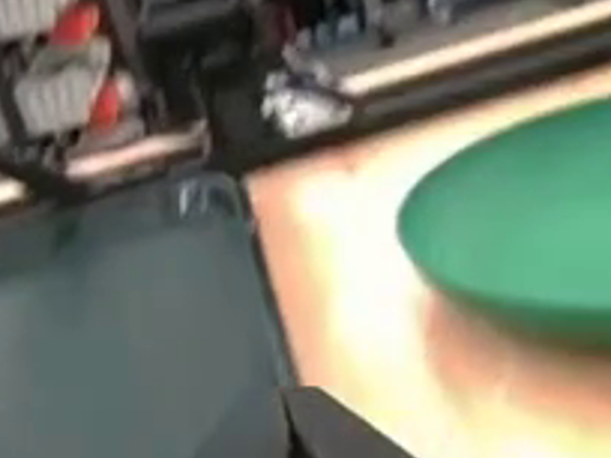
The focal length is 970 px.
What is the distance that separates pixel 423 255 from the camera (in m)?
0.486

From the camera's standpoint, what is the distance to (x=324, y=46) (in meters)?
4.020

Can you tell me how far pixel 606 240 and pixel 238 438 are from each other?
1.432ft

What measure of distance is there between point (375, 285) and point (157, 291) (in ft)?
0.457

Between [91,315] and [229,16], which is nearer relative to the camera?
[91,315]

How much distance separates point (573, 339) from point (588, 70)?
0.358 m

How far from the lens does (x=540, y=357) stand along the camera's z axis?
423 millimetres

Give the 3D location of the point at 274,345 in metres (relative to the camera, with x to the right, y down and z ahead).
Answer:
(-0.016, 0.054, 0.446)

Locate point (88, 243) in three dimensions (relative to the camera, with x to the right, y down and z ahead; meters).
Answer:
(-0.157, 0.011, 0.681)

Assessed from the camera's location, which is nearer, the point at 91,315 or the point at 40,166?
the point at 91,315

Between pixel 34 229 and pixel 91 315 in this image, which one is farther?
pixel 34 229

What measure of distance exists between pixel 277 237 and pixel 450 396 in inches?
8.70

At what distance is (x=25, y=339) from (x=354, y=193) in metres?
0.232

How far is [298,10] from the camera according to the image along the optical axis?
4.064m

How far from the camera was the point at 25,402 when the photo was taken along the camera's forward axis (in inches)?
19.42

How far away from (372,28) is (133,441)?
3.751m

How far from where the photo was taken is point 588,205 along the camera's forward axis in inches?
21.35

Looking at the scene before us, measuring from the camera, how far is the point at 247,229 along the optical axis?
0.577 m

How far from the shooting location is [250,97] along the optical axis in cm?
72.2

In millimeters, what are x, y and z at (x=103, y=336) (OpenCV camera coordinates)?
(-116, 62, 542)

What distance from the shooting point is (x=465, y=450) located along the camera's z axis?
0.377 m
